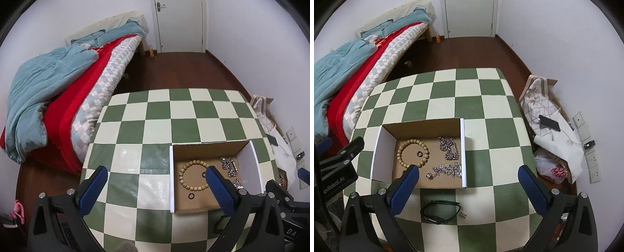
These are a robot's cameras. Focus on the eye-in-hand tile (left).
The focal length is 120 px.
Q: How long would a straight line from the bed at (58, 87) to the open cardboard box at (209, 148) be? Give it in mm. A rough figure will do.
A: Approximately 690 mm.
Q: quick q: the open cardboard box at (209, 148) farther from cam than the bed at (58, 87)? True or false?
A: False.
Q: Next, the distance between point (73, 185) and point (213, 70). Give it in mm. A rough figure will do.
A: The distance is about 2042 mm.
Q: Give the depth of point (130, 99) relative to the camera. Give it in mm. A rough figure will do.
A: Maybe 421 mm.
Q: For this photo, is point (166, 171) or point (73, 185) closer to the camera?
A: Point (166, 171) is closer to the camera.
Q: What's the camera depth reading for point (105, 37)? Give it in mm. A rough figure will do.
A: Depth: 1262 mm.
